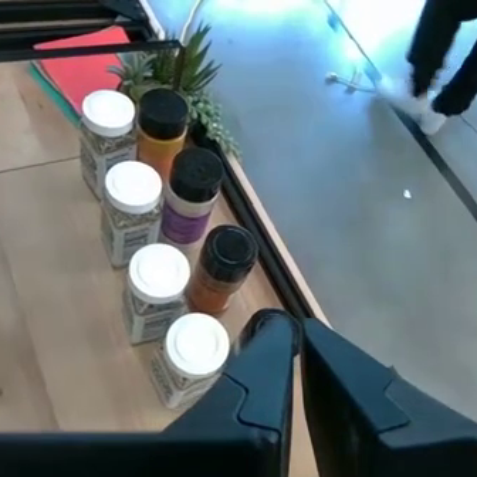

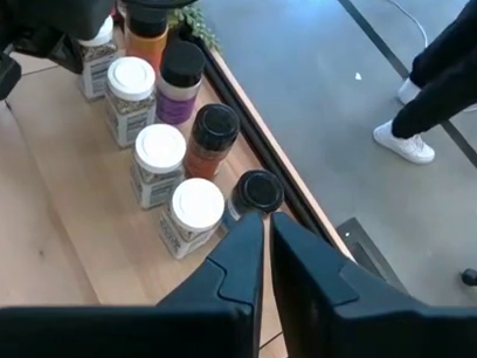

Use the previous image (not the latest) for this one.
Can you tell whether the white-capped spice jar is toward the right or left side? left
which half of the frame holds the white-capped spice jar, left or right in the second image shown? left
